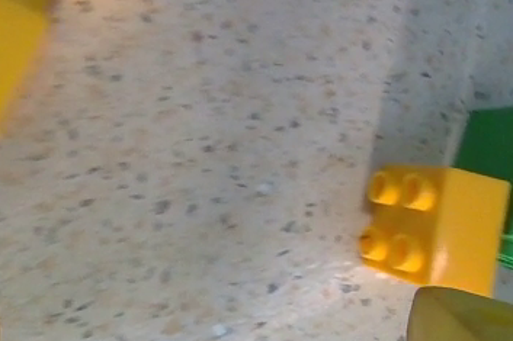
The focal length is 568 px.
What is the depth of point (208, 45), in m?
0.162
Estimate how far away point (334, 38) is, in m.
0.172
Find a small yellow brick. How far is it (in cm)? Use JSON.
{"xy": [434, 227], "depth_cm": 14.1}
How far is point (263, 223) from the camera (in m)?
0.162
